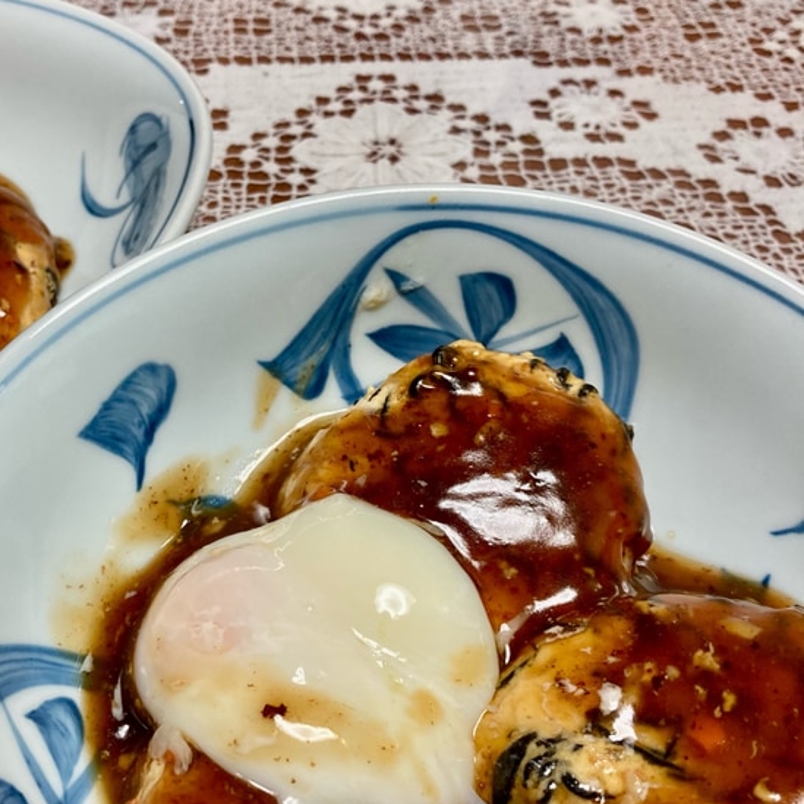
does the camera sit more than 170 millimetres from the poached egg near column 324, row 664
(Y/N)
Y
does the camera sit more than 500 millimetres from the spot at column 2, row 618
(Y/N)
N
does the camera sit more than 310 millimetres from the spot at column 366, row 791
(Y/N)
N
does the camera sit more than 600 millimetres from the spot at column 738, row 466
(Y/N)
N
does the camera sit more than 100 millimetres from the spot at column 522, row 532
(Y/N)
Y
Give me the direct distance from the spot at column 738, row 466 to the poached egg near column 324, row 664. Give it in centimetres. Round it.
11
